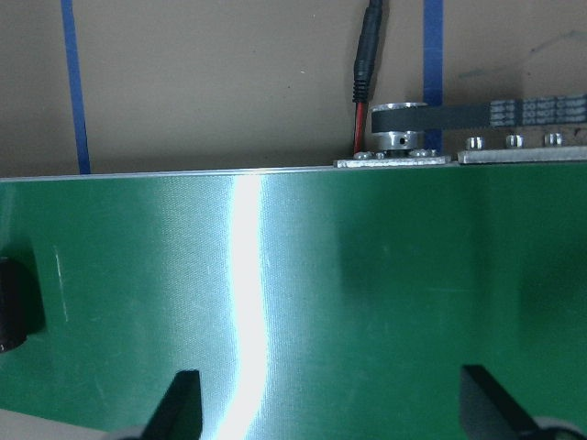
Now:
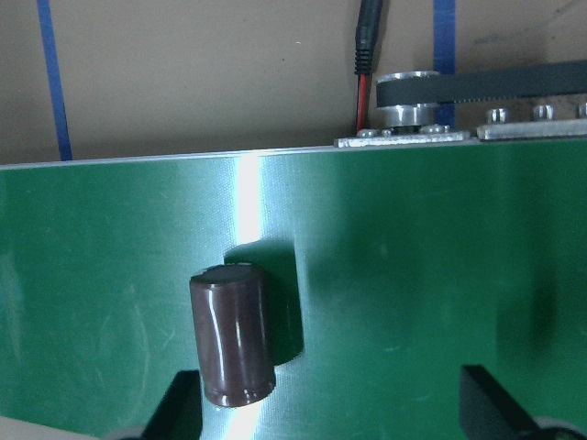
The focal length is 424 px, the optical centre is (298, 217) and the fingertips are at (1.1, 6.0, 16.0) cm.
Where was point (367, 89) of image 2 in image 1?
[364, 115]
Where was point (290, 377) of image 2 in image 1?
[288, 370]
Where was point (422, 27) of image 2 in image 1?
[413, 62]
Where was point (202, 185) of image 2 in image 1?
[209, 200]
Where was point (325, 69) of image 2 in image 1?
[326, 96]
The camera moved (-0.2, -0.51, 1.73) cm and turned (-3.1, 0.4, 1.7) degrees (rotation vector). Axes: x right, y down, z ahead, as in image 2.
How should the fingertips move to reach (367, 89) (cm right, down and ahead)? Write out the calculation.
Same point in image 1: (364, 115)
Lens distortion: small, but there's too little parallax to triangulate reliably
Estimated depth ~ 21.7 cm
Right of the camera = (x - centre x) * depth / focal length = (367 - 298) * 21.7 / 424 = 3.5 cm
Down from the camera = (y - centre y) * depth / focal length = (89 - 217) * 21.7 / 424 = -6.6 cm
From the fingertips = (right, down, depth) - fingertips = (3.5, -6.6, 21.7) - (1.1, 6.0, 16.0) = (2.4, -12.6, 5.7) cm
Between the fingers? no
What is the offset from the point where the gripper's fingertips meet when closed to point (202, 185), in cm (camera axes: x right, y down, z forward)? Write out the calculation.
Same point in image 1: (209, 200)
Lens distortion: small
Corrected for the turn = (209, 200) rotated by (3.1, -0.4, -1.7) degrees = (205, 180)
Disparity in y = 180 - 185 = -5 px, too small to triangulate
Estimated depth ~ 18.6 cm
Right of the camera = (x - centre x) * depth / focal length = (202 - 298) * 18.6 / 424 = -4.2 cm
Down from the camera = (y - centre y) * depth / focal length = (185 - 217) * 18.6 / 424 = -1.4 cm
From the fingertips = (right, down, depth) - fingertips = (-4.2, -1.4, 18.6) - (1.1, 6.0, 16.0) = (-5.3, -7.4, 2.6) cm
Between the fingers? no
